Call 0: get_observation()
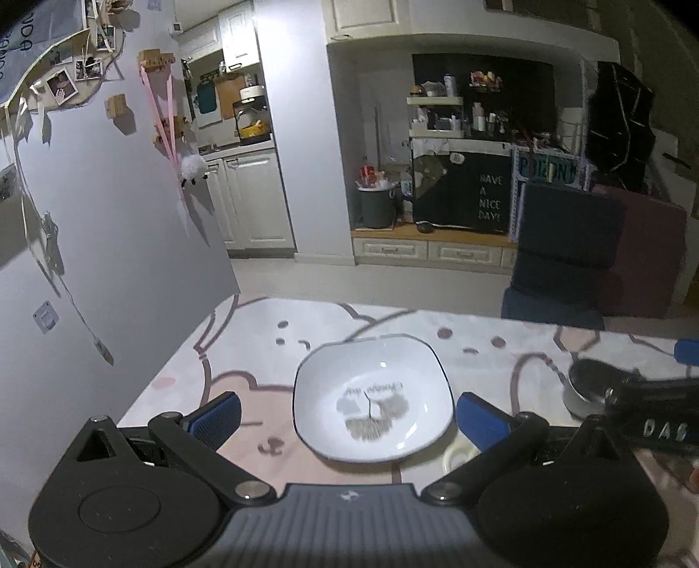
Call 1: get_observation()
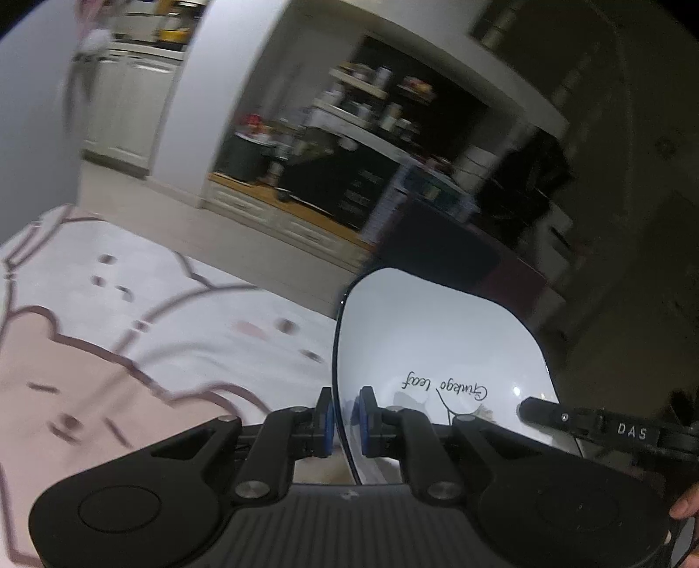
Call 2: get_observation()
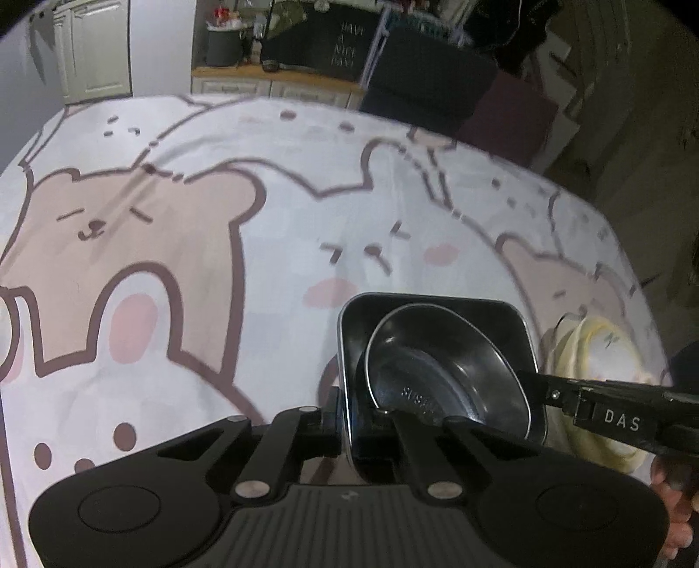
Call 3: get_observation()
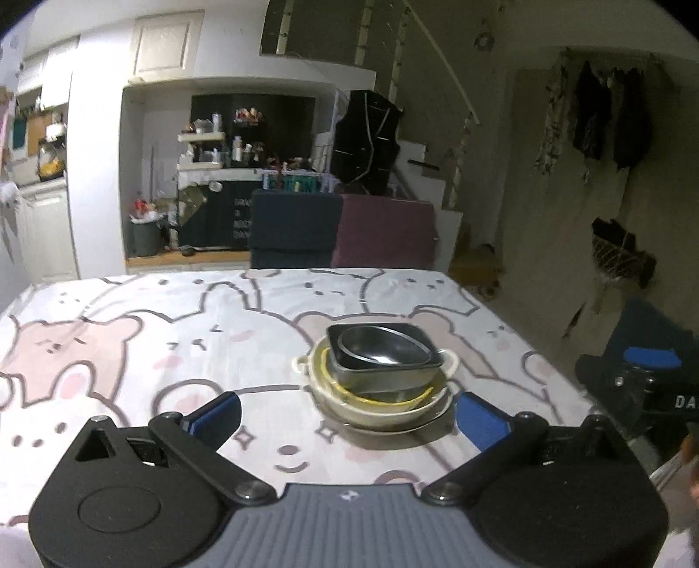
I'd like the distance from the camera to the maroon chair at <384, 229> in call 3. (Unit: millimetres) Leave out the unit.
2200
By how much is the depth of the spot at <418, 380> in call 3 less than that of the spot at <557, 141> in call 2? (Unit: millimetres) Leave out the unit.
1427
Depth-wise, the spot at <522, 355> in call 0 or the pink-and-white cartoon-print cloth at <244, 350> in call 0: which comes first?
spot at <522, 355> in call 0
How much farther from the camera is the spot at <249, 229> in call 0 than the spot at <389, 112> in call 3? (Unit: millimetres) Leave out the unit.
496
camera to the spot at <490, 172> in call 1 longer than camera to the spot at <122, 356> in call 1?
yes
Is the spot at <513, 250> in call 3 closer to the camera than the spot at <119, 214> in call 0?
no
